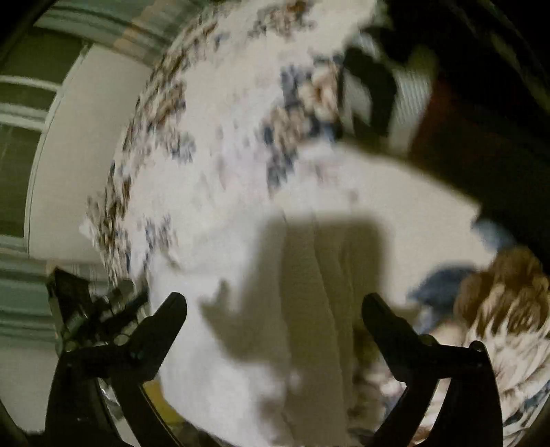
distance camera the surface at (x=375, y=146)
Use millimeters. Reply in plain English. The surface at (x=375, y=146) sits 179 millimeters from the camera.
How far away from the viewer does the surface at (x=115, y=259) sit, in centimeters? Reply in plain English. Measured from the camera, the surface at (x=115, y=259) is 61.9 centimeters away.
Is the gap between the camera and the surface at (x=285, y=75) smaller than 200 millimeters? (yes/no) no
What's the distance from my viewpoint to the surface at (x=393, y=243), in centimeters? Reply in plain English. Looking through the camera, the surface at (x=393, y=243) is about 16.7 centimeters away.
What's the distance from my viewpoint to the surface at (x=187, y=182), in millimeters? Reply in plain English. The surface at (x=187, y=182) is at a depth of 350 millimeters.
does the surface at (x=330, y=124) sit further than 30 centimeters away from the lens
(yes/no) no
